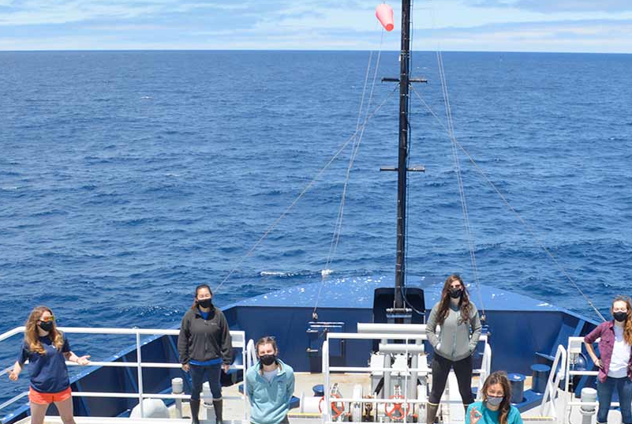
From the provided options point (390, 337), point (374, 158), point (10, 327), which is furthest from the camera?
point (374, 158)

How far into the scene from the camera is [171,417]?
11.9 m

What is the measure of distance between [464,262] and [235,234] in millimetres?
12100

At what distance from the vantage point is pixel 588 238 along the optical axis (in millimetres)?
39270

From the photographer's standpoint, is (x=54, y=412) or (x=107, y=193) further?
(x=107, y=193)

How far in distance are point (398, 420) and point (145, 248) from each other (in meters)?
29.4

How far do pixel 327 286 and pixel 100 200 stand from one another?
32.8 meters

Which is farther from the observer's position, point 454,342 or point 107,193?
point 107,193

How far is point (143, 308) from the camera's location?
29988mm

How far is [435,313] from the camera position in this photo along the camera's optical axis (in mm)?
9265

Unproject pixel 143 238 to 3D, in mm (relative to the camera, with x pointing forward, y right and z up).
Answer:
(40933, -8210, -1268)

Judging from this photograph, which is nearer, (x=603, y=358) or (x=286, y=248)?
(x=603, y=358)

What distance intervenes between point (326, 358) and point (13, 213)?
1527 inches

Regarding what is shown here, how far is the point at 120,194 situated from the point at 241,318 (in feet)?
116

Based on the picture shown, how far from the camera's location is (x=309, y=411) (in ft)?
41.1

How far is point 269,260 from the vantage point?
36777mm

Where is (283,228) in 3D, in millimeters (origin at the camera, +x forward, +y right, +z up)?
(43113, -1625, -857)

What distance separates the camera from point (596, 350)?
373 inches

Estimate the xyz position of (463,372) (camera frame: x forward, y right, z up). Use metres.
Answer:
(9.50, 1.70, -1.85)

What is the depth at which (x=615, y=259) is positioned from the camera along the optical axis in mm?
35377

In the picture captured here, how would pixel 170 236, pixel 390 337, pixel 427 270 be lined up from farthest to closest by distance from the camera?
pixel 170 236
pixel 427 270
pixel 390 337

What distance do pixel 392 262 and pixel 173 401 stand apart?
1956 centimetres

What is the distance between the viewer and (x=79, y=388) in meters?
14.0
